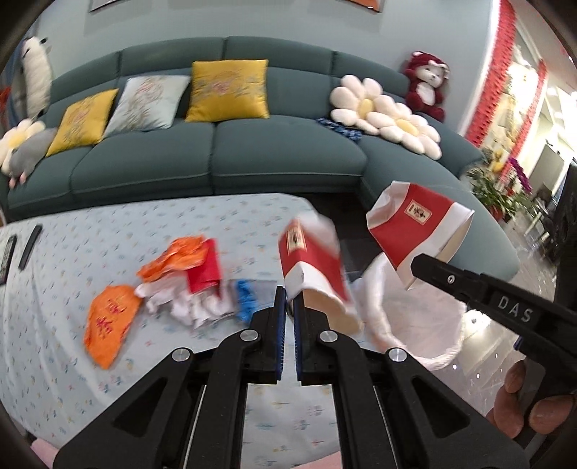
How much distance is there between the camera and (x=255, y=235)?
0.447 meters

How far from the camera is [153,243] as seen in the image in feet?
1.274

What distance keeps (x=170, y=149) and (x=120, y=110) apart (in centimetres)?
50.3

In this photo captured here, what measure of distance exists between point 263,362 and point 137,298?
0.326 meters

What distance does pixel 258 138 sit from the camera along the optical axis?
2.914 feet

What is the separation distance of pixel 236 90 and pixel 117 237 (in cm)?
94.6

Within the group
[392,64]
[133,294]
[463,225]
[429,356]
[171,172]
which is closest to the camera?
[463,225]

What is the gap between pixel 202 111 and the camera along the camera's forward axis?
96.2cm

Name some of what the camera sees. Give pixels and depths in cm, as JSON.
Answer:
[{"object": "teal sofa", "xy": [216, 159], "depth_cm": 80.5}, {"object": "floral tablecloth", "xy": [108, 231], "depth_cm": 38.1}]

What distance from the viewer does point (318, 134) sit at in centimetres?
99.7

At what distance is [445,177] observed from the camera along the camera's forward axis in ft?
3.108

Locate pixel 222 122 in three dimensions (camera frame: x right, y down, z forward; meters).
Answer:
(-0.345, -0.579, 1.012)

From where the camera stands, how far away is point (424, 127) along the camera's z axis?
1.179 meters

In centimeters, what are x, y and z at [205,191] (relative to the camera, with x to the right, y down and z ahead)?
(-35.6, -18.2, 88.0)

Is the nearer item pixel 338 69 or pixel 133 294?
pixel 133 294

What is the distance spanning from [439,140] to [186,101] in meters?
1.631

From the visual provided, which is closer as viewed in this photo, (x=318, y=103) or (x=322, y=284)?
(x=322, y=284)

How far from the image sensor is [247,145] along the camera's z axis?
2.785 feet
